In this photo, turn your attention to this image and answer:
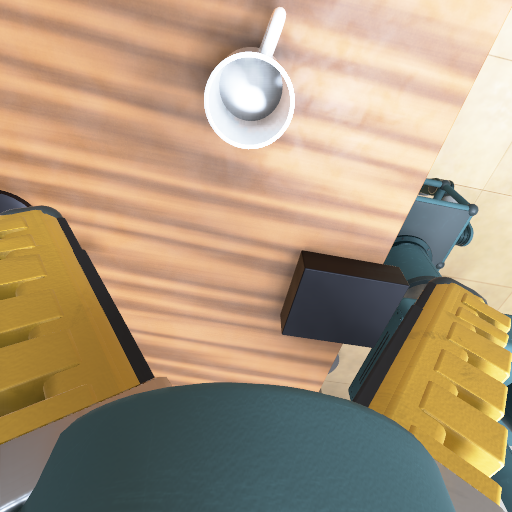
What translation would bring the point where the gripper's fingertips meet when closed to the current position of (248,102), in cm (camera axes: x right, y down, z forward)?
(-0.6, -17.7, 26.8)

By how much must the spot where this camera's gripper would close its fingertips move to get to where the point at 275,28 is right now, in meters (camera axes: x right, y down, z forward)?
(0.018, -0.194, 0.169)

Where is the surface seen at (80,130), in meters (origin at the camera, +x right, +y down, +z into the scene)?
(-0.205, -0.146, 0.410)

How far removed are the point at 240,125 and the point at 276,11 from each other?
11.2 centimetres

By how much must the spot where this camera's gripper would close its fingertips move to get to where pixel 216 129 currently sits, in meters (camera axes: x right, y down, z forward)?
(-0.034, -0.124, 0.204)

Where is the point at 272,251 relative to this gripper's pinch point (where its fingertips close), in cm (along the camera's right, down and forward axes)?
(2.6, -1.5, 38.6)

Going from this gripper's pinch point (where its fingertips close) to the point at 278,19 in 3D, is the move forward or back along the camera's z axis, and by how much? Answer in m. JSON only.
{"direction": "forward", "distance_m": 0.168}

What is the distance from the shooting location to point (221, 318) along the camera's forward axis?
58.0cm

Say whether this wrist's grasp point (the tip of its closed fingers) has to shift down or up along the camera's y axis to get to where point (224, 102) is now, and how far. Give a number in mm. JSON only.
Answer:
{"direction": "up", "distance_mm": 177}

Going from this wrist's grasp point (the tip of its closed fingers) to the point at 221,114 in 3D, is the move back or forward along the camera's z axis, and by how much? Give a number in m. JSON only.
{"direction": "forward", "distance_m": 0.240}

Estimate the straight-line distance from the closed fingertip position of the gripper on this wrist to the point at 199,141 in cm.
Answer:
33.7

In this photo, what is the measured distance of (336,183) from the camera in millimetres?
445

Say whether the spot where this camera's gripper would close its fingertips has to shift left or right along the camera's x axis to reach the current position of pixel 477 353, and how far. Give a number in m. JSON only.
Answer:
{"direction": "right", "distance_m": 0.056}

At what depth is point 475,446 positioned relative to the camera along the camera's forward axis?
0.06 m

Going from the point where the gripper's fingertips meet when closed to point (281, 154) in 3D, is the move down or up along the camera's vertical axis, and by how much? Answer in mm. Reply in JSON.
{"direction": "up", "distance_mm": 131}

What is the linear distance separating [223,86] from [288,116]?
0.345 feet

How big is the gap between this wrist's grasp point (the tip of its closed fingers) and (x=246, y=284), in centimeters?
42.2

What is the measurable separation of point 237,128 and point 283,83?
0.214ft

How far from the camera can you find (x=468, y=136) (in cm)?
134.3

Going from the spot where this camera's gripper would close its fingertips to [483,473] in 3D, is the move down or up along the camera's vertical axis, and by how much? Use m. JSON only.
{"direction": "down", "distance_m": 0.029}
